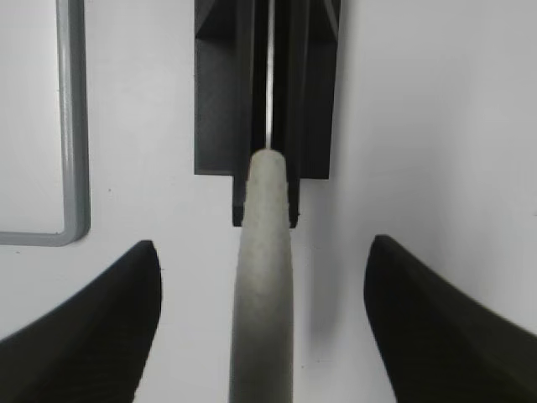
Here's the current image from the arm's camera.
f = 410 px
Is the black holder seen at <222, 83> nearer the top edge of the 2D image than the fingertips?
yes

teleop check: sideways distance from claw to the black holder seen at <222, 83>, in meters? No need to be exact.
0.02 m to the left

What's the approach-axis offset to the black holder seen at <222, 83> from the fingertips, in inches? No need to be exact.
5 in

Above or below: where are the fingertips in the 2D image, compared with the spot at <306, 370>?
above

